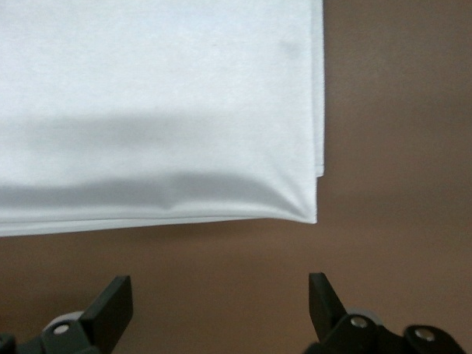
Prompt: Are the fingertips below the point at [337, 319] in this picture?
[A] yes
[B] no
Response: [B] no

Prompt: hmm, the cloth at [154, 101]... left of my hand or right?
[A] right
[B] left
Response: [B] left

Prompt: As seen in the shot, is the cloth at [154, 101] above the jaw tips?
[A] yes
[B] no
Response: [A] yes

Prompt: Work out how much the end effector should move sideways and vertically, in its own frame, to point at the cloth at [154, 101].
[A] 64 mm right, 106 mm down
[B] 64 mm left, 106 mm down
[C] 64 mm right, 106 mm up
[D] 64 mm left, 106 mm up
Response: [D] 64 mm left, 106 mm up

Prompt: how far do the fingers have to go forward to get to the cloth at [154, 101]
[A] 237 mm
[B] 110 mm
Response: [B] 110 mm

